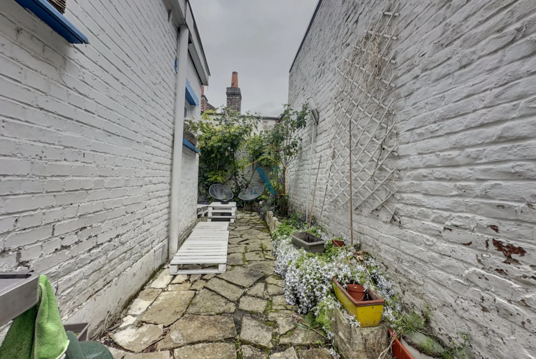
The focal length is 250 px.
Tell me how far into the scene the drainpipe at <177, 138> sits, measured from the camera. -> 279.0 centimetres
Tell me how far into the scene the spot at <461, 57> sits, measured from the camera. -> 139.4 centimetres
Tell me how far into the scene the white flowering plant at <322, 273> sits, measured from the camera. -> 191.5 centimetres
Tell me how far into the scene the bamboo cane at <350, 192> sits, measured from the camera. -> 218.1 centimetres
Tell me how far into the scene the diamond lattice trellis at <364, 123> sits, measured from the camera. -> 218.2 centimetres
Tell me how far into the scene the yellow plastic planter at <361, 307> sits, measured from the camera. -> 148.8 centimetres
